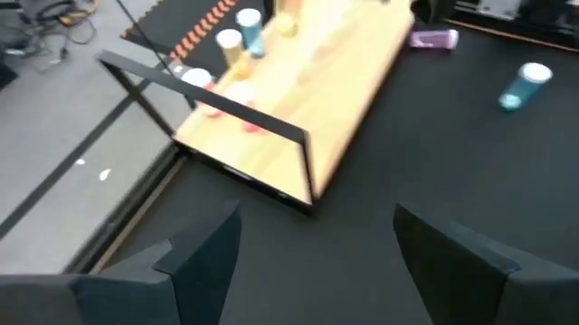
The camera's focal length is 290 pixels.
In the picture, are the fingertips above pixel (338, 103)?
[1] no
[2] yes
1
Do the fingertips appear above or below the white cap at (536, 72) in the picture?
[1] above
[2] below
2
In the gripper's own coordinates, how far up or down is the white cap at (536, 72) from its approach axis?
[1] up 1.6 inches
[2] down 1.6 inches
1
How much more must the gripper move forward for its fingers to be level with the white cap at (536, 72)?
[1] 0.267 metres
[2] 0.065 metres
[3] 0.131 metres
1
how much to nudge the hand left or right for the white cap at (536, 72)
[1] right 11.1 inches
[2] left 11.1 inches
1
